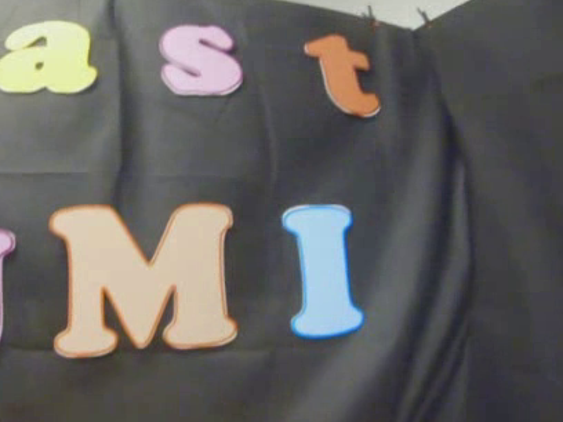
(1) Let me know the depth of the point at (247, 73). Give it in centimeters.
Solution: Maybe 102.9 centimeters.
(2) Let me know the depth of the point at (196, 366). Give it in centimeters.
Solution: Maybe 76.7 centimeters.
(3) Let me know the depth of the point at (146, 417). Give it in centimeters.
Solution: Maybe 70.2 centimeters.
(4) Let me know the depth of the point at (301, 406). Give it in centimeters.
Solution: Maybe 82.5 centimeters.
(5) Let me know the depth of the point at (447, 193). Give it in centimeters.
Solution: Maybe 109.8 centimeters.
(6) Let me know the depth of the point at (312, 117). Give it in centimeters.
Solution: Maybe 104.6 centimeters.
